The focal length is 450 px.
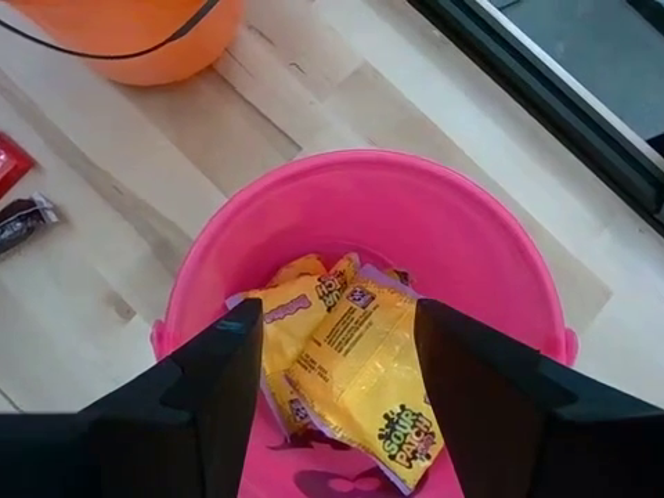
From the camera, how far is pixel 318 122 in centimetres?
29.4

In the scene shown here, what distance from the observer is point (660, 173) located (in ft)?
0.965

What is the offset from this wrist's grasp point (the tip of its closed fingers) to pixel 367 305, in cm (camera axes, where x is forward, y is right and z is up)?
(11.5, 1.2, -1.0)

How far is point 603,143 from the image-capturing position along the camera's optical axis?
29.7 centimetres

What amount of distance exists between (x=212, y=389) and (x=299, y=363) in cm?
16.1

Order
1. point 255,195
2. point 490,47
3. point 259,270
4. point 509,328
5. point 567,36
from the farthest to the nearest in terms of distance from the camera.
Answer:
point 567,36 → point 490,47 → point 259,270 → point 509,328 → point 255,195

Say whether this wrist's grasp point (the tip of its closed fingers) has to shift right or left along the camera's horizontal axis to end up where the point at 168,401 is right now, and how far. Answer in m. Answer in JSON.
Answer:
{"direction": "left", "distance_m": 0.026}

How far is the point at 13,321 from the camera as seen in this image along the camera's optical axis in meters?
0.258

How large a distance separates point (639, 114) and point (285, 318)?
1.424m

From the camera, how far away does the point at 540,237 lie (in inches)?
11.76

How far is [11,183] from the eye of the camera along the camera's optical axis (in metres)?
0.266

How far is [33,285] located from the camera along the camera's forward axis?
26.2 cm

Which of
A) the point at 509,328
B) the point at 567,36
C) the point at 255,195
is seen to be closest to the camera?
the point at 255,195

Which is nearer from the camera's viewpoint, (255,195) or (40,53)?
(255,195)

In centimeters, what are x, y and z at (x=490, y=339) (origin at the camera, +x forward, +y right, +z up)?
(8.4, 2.9, -1.7)

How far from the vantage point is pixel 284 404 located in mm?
229

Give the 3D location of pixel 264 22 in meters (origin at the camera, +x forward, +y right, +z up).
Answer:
(0.299, -0.045, 0.152)

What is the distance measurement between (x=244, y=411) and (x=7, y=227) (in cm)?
24.3

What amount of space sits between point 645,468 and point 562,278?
0.274m

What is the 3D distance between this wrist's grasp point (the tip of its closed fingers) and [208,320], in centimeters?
10.2

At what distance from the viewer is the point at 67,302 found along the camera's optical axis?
26.3cm

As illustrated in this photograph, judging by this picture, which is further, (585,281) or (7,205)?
(585,281)

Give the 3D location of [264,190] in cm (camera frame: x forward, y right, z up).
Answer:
(16.9, -2.5, 2.2)

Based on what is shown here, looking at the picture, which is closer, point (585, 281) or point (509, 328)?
point (509, 328)

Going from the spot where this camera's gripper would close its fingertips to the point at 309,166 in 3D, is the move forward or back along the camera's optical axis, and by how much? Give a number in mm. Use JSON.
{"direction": "forward", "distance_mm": 61}

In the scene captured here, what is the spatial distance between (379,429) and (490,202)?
4.19 inches

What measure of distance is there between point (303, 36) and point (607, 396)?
11.51 inches
